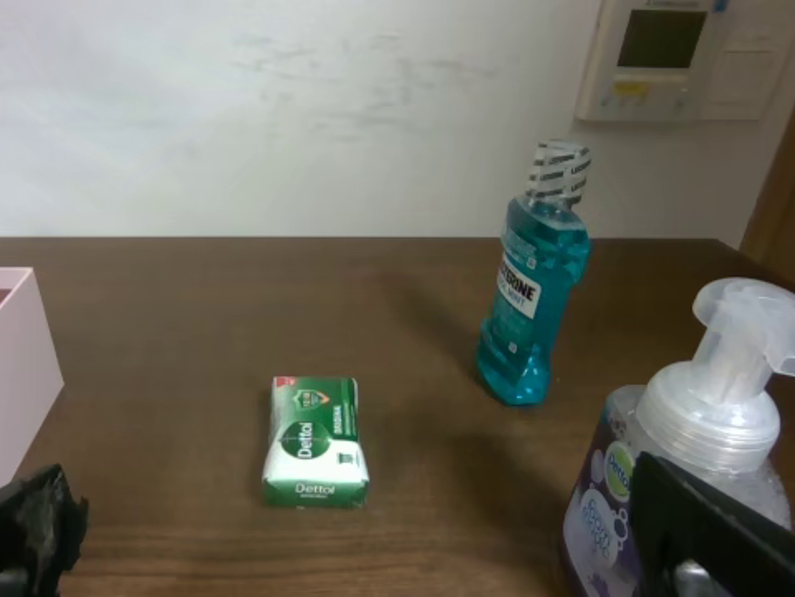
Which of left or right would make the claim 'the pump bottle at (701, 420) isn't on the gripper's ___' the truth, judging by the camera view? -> left
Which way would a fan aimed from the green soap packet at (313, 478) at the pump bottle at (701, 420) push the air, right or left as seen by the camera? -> right
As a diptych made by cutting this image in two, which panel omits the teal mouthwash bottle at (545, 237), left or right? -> left
